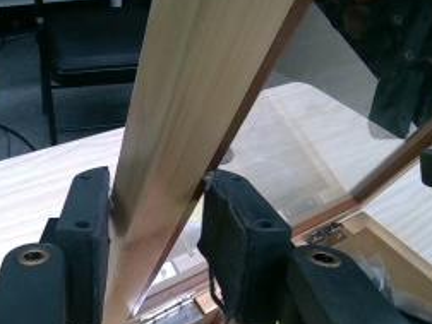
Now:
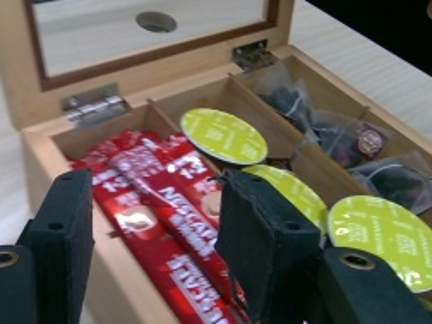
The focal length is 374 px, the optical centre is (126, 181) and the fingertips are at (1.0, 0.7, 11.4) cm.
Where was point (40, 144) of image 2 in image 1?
out of view
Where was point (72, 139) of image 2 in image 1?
out of view
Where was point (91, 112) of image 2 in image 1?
[163, 317]
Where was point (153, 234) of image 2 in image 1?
out of view
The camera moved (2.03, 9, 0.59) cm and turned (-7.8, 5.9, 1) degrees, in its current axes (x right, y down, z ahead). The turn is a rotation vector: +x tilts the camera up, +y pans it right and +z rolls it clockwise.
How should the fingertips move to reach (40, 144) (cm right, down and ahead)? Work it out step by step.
In image 1: out of view, so can't triangulate
Estimated depth ≈ 19.5 cm
Right of the camera = (x − centre x) × depth / focal length = (40 − 126) × 19.5 / 374 = -4.5 cm
Down from the camera = (y − centre y) × depth / focal length = (144 − 181) × 19.5 / 374 = -1.9 cm
From the fingertips = (right, down, depth) − fingertips = (-4.5, -1.9, 19.5) − (1.0, 0.7, 11.4) = (-5.5, -2.6, 8.1) cm
Would closing now pinch that exact spot? no
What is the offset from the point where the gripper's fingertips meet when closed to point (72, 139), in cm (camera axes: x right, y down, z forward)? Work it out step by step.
In image 1: out of view, so can't triangulate
Estimated depth ≈ 20.9 cm
Right of the camera = (x − centre x) × depth / focal length = (72 − 126) × 20.9 / 374 = -3.0 cm
Down from the camera = (y − centre y) × depth / focal length = (139 − 181) × 20.9 / 374 = -2.3 cm
From the fingertips = (right, down, depth) − fingertips = (-3.0, -2.3, 20.9) − (1.0, 0.7, 11.4) = (-4.0, -3.0, 9.5) cm
Would closing now pinch that exact spot? no
